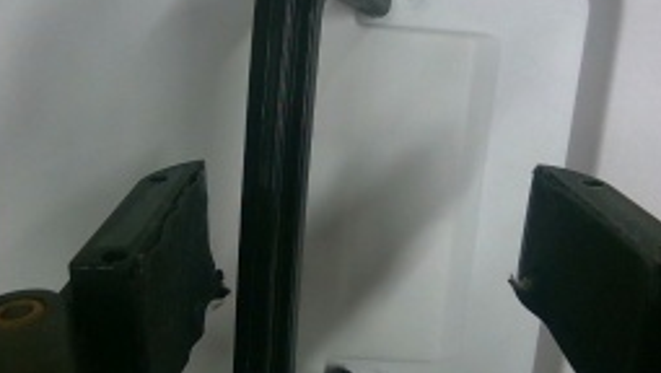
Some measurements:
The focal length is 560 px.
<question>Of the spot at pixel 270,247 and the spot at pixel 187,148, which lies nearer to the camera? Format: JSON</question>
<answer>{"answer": "spot at pixel 270,247"}</answer>
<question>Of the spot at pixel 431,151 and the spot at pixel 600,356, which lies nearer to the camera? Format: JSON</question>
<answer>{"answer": "spot at pixel 600,356"}</answer>
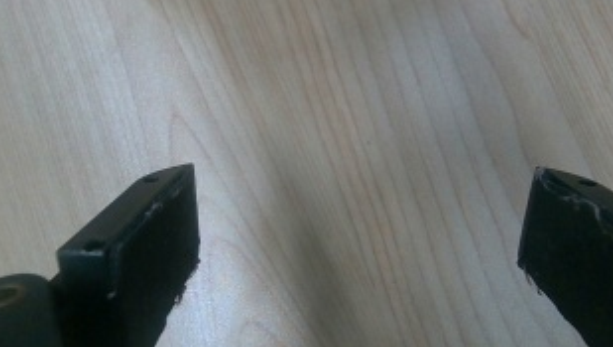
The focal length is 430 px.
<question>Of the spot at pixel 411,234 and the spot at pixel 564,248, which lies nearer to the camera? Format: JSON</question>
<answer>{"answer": "spot at pixel 564,248"}</answer>
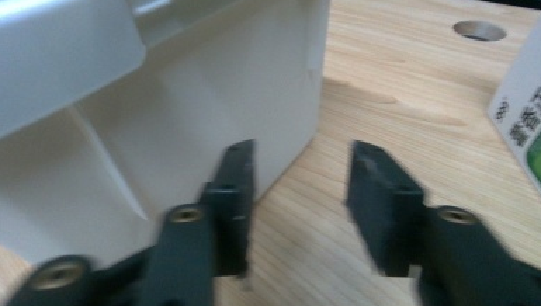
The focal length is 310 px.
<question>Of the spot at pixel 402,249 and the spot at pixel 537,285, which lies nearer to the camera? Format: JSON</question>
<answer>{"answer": "spot at pixel 537,285"}</answer>
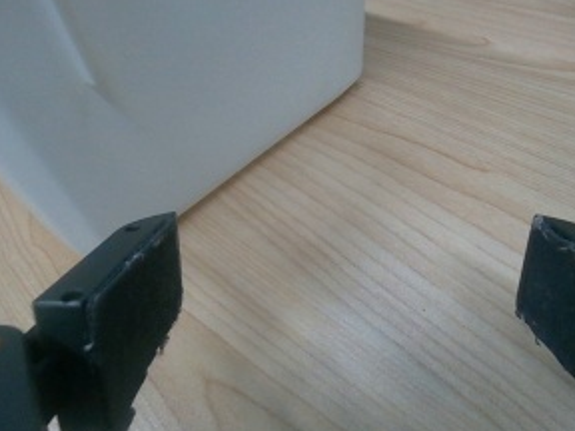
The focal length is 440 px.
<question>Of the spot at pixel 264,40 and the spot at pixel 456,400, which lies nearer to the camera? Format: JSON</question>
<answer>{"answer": "spot at pixel 456,400"}</answer>
